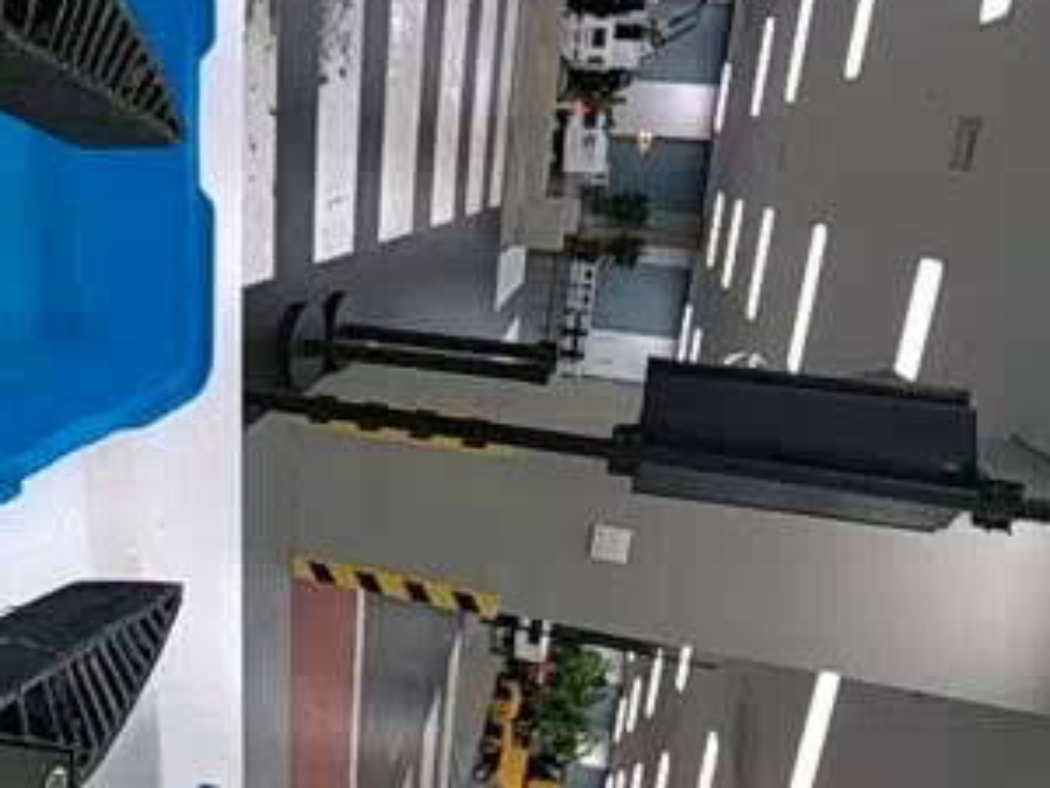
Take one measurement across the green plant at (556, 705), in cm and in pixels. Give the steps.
Physical size ≈ 79.5 cm
Edges: (534, 702), (593, 710)
Size in the image = √((593 - 534)² + (710 - 702)²) = 60 px
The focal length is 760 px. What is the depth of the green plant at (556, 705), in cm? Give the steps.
Depth = focal length · physical size / size in the image = 760 · 79.5 / 60 = 1007.0 cm
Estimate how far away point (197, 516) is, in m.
0.628
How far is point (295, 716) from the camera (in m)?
3.138
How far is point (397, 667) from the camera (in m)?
4.750
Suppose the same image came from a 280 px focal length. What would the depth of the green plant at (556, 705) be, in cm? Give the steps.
Depth = focal length · physical size / size in the image = 280 · 79.5 / 60 = 371.0 cm
